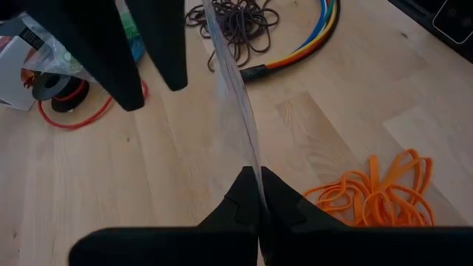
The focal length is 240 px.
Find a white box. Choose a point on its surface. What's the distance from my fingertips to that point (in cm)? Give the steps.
Where the fingertips would meet: pixel (260, 177), depth ≈ 11.0 cm
White box: pixel (17, 99), depth ≈ 37.3 cm
Forward = object depth - fingertip depth = 37.3 - 11.0 = 26.3 cm
Right of the fingertips ≈ -35.8 cm
Down from the fingertips ≈ -7.5 cm
Straight-line distance = sqrt(forward^2 + right^2 + down^2) = sqrt(26.3^2 + (-35.8)^2 + (-7.5)^2) = 45.1 cm
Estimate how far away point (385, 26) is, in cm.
29.8
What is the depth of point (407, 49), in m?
0.276
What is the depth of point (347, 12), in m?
0.322
